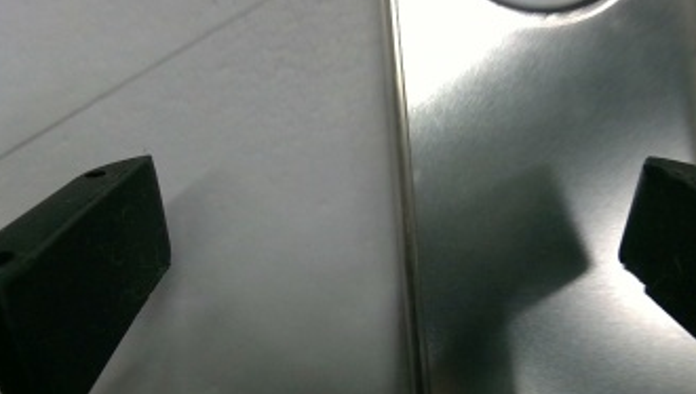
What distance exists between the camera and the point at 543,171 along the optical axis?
0.334 feet

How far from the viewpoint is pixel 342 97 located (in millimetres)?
103

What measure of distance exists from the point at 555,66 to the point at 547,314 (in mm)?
57

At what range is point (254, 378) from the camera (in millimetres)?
98

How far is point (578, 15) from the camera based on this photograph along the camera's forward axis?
0.345 ft

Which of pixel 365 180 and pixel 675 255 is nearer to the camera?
pixel 675 255

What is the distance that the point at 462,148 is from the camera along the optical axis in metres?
0.10

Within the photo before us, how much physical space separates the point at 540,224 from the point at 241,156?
6.8 cm

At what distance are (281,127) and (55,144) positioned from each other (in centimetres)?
4.9

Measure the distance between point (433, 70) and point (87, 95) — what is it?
0.252ft

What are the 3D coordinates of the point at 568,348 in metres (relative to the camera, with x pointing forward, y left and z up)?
(0.099, -0.049, -0.034)

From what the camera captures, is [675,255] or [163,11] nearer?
[675,255]

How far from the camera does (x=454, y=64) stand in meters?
0.10

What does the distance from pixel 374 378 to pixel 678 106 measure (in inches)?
3.67

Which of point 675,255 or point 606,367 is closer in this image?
point 675,255

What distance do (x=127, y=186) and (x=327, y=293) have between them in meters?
0.05

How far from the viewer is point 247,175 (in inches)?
4.00

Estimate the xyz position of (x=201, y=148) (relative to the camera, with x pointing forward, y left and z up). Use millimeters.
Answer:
(102, 32, 11)

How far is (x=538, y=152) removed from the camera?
0.10 metres

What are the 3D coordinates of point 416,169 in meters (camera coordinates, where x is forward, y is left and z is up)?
(0.102, -0.015, 0.006)

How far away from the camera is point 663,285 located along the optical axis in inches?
2.96
